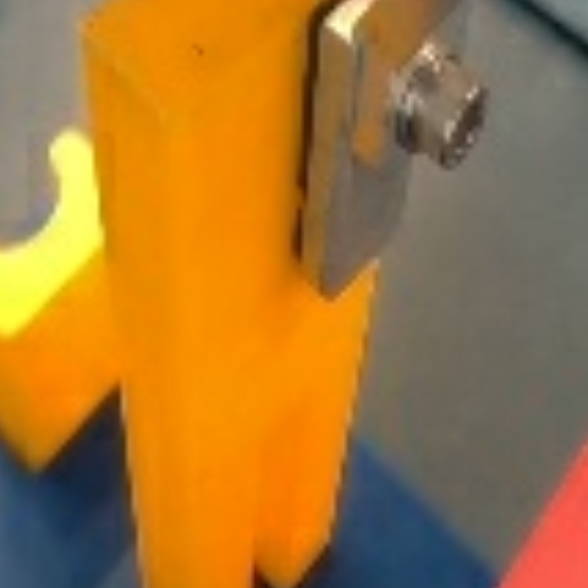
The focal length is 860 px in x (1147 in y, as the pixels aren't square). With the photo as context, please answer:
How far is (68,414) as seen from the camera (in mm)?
243

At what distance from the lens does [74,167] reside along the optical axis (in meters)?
0.230

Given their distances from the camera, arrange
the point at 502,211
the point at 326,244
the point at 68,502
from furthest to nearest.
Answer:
the point at 502,211 → the point at 68,502 → the point at 326,244

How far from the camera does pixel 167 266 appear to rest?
127 millimetres

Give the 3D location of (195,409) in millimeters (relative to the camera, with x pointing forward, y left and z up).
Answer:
(146, 17, -15)

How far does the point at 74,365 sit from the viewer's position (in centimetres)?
23.4

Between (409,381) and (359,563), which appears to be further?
(409,381)

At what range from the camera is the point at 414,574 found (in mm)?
242

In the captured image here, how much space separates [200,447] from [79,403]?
0.102 metres

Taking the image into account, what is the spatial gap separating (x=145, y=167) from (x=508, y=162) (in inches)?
11.52

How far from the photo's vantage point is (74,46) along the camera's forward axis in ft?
1.302

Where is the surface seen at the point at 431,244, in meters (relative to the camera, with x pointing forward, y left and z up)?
(0.361, -0.056, 0.015)

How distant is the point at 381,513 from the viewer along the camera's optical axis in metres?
0.249

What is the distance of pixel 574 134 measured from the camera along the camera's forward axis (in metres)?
0.398

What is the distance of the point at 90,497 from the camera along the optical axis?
0.792ft

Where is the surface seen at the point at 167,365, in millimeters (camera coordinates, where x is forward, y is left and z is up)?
(141, 21, -9)

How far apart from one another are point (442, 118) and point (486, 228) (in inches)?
10.24

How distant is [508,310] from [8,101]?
0.736 feet

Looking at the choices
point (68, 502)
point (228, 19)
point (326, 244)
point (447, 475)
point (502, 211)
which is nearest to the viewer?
point (228, 19)

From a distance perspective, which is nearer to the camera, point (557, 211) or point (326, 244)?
point (326, 244)

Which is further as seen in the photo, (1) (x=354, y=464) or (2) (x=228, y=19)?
(1) (x=354, y=464)

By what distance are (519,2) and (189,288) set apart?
0.348 meters

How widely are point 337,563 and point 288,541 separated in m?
0.028
